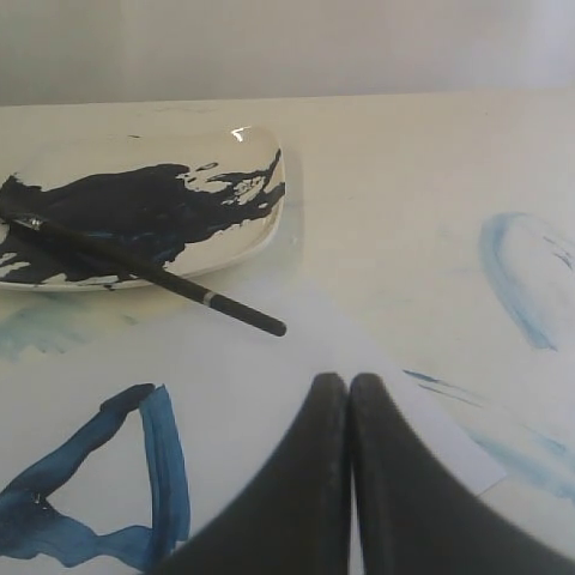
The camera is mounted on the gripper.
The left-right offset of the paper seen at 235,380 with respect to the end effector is 55 mm to the left.
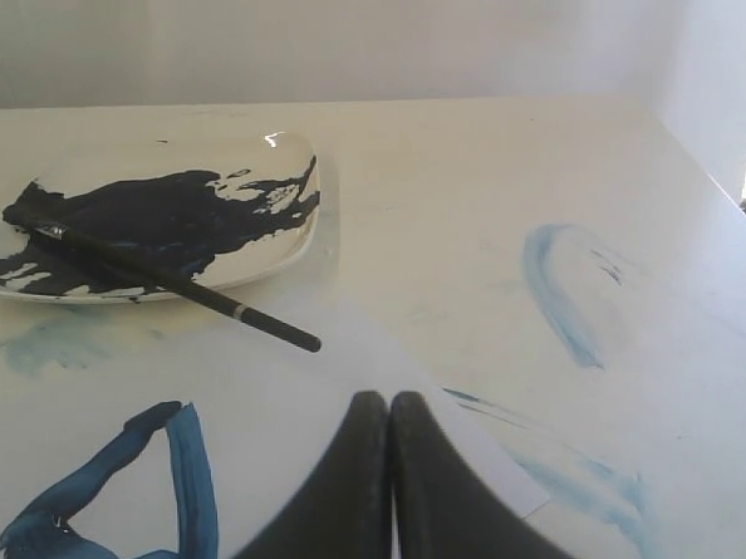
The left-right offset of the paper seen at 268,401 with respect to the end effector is 56 mm to the left.
